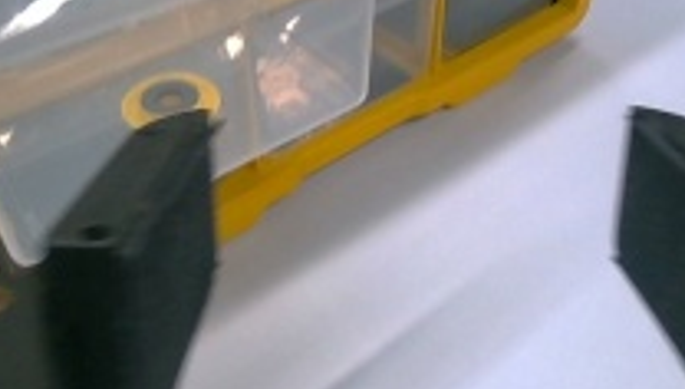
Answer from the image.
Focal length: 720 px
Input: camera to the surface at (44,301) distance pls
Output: Maybe 0.070 m.
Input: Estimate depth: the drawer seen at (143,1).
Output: The depth is 0.151 m.
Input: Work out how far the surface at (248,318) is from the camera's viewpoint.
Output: It's about 0.315 m away.
